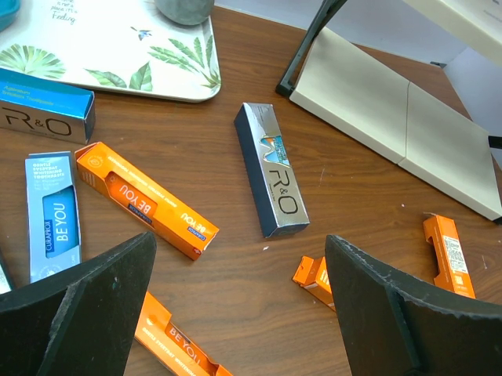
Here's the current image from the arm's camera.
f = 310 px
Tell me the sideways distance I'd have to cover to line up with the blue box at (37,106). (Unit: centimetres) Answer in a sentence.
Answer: The off-center distance of the blue box at (37,106) from the gripper centerline is 21.1 centimetres to the left.
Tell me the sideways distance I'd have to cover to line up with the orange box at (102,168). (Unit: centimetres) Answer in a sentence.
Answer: The off-center distance of the orange box at (102,168) from the gripper centerline is 14.9 centimetres to the left.
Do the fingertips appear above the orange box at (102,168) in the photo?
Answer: No.
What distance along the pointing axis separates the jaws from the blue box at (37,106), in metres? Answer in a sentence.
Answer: The fingertips would draw even with the blue box at (37,106) after a forward move of 0.187 metres.
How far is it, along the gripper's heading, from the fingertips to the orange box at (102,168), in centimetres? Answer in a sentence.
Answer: To be level with the orange box at (102,168), the gripper must still advance 14.6 centimetres.
